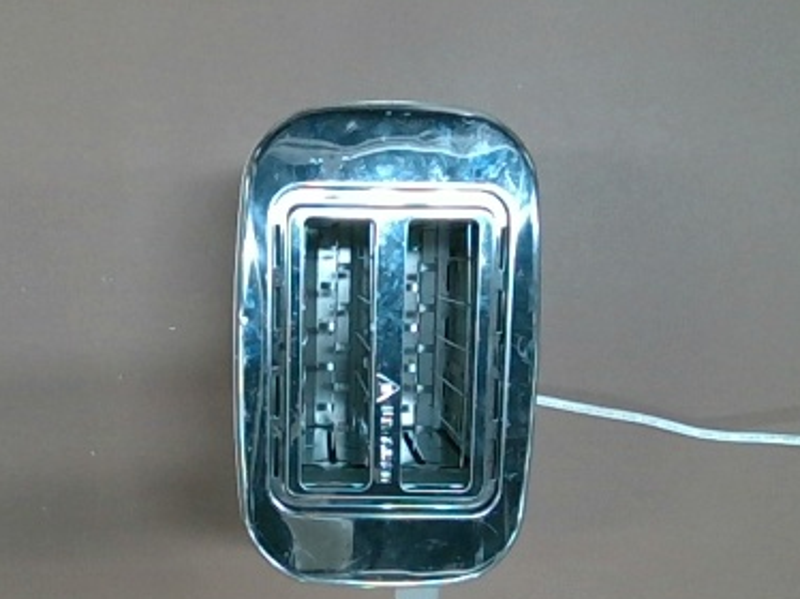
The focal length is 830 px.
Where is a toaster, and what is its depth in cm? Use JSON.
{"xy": [394, 364], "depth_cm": 41.7}
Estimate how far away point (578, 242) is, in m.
0.592
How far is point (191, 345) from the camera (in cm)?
59.8
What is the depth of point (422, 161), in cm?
40.6
